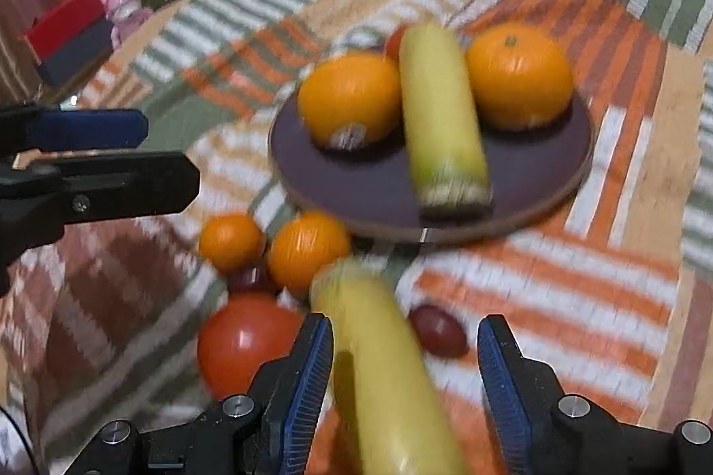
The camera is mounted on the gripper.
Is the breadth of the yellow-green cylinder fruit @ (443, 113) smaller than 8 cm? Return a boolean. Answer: True
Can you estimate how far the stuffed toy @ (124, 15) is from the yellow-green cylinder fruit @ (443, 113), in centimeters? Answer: 96 cm.
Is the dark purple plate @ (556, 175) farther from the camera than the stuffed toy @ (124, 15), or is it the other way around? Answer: The stuffed toy.
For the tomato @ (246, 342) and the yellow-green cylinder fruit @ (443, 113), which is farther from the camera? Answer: The yellow-green cylinder fruit.
